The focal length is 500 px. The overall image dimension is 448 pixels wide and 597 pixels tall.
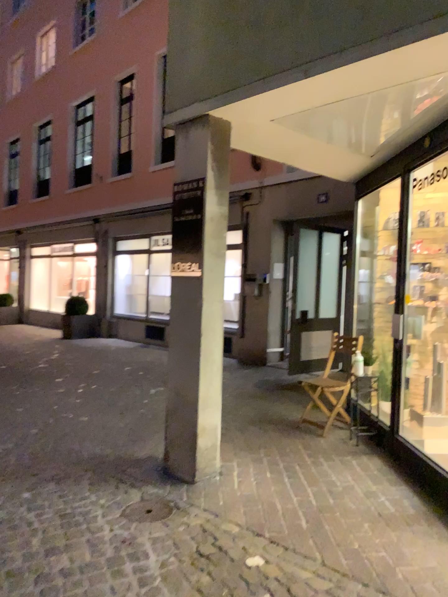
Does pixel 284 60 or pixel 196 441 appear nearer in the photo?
pixel 284 60

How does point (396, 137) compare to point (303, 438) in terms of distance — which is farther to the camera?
point (303, 438)

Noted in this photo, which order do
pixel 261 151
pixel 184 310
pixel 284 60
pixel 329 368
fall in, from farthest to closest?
pixel 329 368, pixel 261 151, pixel 184 310, pixel 284 60

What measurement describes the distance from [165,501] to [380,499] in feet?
4.36

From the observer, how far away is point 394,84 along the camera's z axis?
2.55 m

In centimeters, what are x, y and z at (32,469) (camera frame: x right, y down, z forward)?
(-137, 127, 356)

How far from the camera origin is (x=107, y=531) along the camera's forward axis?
8.63ft

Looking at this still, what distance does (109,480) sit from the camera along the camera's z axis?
3.34 metres

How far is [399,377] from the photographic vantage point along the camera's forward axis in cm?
382

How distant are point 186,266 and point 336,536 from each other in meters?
1.78

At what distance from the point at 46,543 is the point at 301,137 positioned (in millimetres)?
2943

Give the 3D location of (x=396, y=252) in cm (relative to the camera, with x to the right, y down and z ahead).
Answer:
(134, -31, 384)

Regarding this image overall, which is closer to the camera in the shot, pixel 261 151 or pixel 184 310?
pixel 184 310

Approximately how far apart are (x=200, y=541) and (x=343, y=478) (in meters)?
1.29

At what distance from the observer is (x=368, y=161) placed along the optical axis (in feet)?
13.3

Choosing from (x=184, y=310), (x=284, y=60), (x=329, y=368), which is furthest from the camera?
(x=329, y=368)

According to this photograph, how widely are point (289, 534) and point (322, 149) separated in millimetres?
2641

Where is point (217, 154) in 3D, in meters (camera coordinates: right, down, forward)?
(-0.04, -0.91, 3.29)

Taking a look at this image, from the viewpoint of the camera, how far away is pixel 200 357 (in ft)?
10.6

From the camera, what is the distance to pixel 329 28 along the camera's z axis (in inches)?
97.1

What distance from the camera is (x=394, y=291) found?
3873mm

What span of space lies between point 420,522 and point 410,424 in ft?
4.36

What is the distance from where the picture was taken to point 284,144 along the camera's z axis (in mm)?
3701
